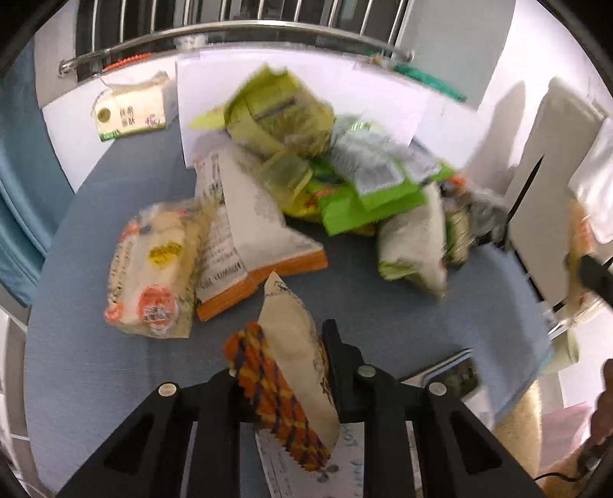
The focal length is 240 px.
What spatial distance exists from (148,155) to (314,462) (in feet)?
1.073

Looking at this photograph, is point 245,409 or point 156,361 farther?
point 156,361

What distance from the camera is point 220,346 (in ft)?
0.408

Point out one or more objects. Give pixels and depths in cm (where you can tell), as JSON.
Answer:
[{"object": "orange-edged packet", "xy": [291, 367], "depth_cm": 6.8}, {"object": "blue bench", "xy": [95, 367]}]

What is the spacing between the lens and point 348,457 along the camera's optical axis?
8.9 cm

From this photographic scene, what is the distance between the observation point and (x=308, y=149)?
0.162 metres

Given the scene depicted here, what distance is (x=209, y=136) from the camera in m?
0.205

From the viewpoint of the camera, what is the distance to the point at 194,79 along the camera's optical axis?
0.483 feet

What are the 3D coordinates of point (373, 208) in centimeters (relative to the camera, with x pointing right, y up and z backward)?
(4.5, 3.6, -14.1)

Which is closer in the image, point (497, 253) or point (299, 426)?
point (299, 426)

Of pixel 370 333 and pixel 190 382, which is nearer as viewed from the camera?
pixel 190 382

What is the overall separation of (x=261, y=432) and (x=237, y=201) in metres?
0.127

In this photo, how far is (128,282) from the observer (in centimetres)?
10.1

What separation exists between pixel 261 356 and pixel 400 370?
106mm

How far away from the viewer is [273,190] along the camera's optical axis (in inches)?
6.19

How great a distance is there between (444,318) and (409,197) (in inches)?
3.91

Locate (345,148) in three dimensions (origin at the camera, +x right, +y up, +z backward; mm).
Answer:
(31, 85, -154)

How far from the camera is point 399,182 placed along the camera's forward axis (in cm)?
13.1
